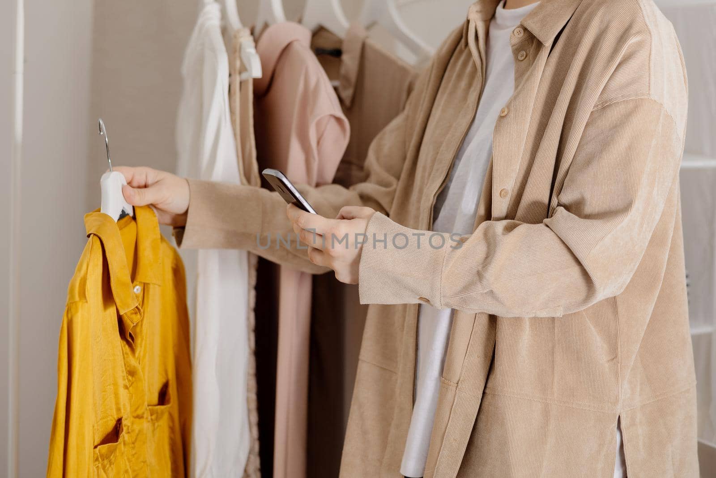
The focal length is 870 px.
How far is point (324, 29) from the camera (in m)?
1.680
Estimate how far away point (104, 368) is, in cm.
122.3
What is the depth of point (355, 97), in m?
1.687
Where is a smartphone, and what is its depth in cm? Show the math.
Position in the image: (286, 189)
Edges: (264, 169), (314, 213)
Apparent span = √((314 - 264)² + (213 - 169)²) = 67 px
True span ≈ 9.0 cm
Distance = focal length × true span / apparent span = 870 × 9.0 / 67 = 116.9 cm
